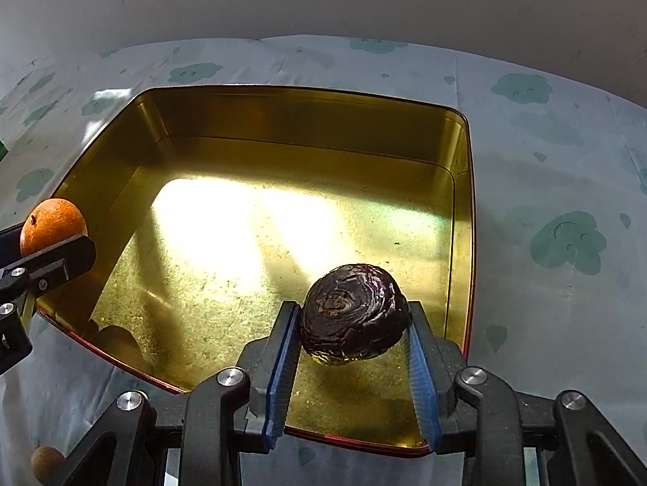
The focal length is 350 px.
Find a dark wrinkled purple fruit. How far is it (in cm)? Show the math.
Location: (356, 314)
Endpoints: (300, 323), (406, 302)
Apparent size = √((406 - 300)² + (323 - 302)²) = 108 px
Real size ≈ 3.4 cm
Depth = focal length · real size / apparent size = 350 · 3.4 / 108 = 11.0 cm
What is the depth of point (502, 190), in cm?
21.5
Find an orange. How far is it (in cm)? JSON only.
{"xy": [55, 220], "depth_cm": 12.1}
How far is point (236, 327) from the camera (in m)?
0.16
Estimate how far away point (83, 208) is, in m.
0.18
